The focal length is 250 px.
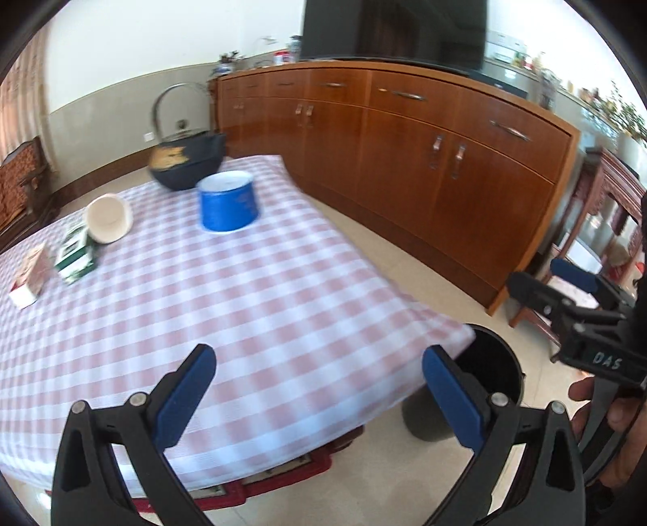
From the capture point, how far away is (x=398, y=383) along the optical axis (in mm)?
164

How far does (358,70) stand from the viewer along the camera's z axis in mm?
743

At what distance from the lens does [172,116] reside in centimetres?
176.4

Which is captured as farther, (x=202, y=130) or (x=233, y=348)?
(x=202, y=130)

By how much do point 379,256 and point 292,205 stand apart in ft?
2.434

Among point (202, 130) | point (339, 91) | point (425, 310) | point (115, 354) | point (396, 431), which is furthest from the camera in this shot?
point (339, 91)

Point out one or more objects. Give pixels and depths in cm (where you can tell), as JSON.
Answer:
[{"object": "black kettle", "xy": [186, 160], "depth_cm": 31.7}, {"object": "pink-checked table", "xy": [251, 308], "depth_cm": 19.9}, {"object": "green box", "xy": [76, 255]}, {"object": "tipped white cup", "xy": [108, 219], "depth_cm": 24.7}, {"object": "bin", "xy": [502, 364], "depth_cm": 42.7}, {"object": "blue tub", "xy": [229, 206], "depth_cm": 26.0}]

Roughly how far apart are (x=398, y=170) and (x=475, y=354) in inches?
28.27

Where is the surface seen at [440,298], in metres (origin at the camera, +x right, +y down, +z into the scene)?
(0.467, 0.084, 0.849)

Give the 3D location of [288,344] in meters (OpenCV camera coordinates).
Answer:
(-0.020, 0.050, 0.177)

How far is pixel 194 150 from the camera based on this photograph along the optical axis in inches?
12.62

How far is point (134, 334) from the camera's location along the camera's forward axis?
16.8cm

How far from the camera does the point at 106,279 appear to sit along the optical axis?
21.0 centimetres

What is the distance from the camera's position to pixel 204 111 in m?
1.950

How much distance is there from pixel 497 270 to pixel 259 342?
885 mm

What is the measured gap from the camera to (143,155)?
5.911ft

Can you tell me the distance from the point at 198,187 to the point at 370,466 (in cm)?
63.6

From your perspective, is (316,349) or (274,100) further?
(274,100)
